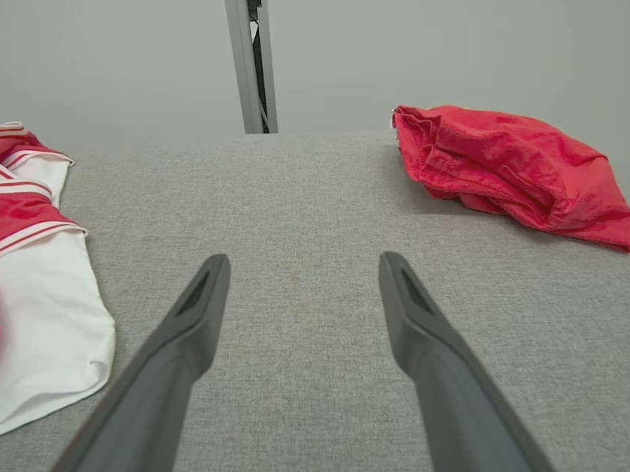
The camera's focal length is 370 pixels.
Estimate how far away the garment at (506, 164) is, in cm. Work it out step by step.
Actual size ≈ 16.1 cm
Opposite edges: (397, 131), (626, 202)
Apparent size = sqrt((626 - 397)^2 + (202 - 131)^2) = 240 px
Distance from the camera = focal length * actual size / apparent size = 370 * 16.1 / 240 = 24.8 cm
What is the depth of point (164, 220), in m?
0.28
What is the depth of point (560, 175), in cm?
23.2
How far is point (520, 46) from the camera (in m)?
0.64
